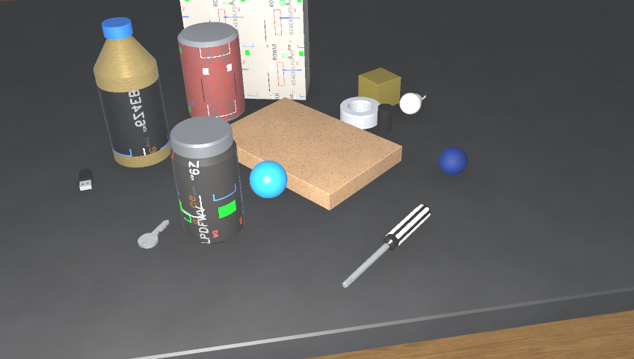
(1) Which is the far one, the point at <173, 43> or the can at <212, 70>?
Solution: The point at <173, 43>.
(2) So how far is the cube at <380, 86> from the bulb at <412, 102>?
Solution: About 4.5 cm.
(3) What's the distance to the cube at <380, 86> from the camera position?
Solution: About 79.8 cm.
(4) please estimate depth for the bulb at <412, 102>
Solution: About 79.2 cm.
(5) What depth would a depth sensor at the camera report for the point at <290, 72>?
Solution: About 82.8 cm.
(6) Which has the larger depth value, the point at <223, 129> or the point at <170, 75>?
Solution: The point at <170, 75>.
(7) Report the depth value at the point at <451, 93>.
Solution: About 85.6 cm.
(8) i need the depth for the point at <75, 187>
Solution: About 69.0 cm.
